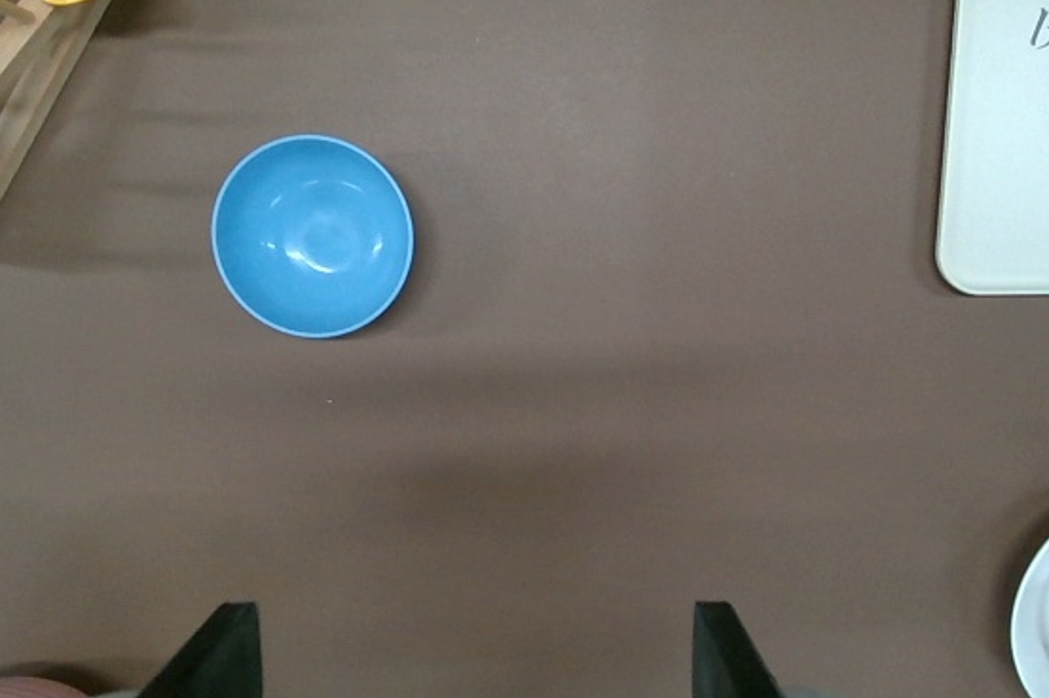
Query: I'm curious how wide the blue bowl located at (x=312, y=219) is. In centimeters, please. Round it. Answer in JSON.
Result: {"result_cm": 13}
